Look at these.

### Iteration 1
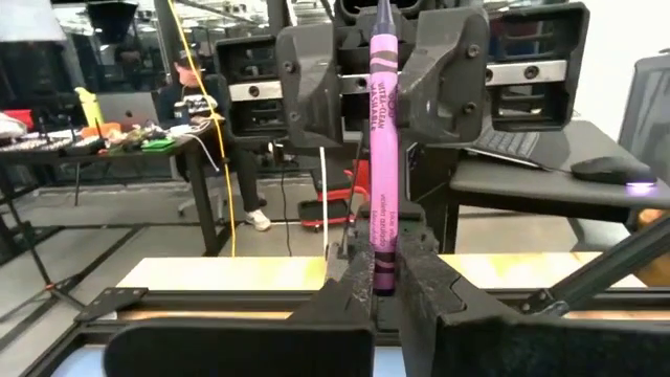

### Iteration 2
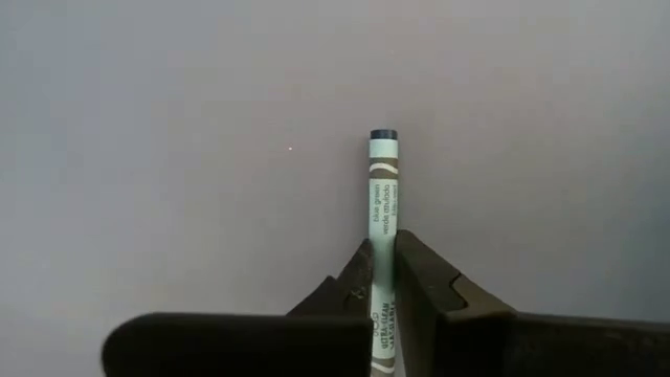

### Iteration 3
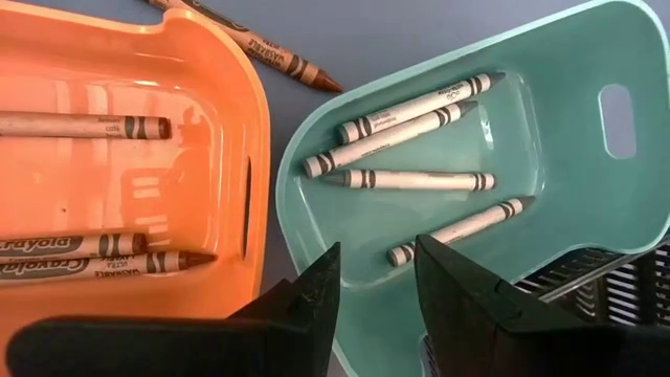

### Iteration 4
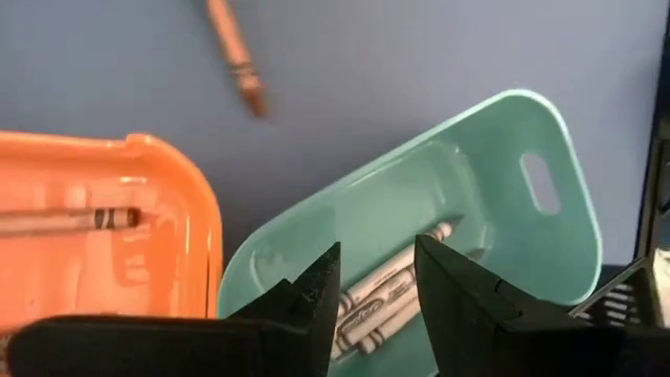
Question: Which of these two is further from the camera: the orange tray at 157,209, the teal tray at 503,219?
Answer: the teal tray

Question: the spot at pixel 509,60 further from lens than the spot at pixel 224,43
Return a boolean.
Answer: true

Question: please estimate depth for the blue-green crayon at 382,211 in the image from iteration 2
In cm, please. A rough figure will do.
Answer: approximately 9 centimeters

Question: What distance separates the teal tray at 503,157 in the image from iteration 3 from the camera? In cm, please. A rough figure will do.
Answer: approximately 18 centimeters

